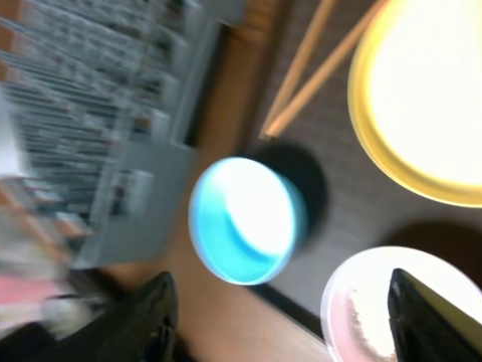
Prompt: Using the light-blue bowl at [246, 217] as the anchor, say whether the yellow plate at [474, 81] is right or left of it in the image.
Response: right

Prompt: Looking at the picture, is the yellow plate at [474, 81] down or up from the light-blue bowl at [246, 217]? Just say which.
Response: up

